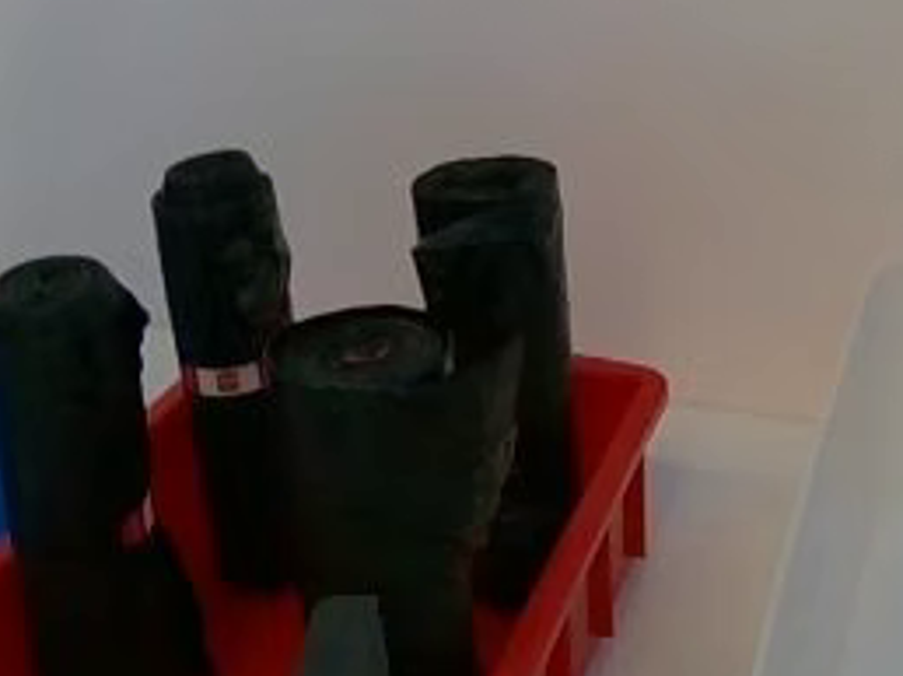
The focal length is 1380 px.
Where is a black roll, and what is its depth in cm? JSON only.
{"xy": [117, 628], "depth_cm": 39.5}
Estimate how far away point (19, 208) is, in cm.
70.6
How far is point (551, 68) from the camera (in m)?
0.587
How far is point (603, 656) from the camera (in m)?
0.474
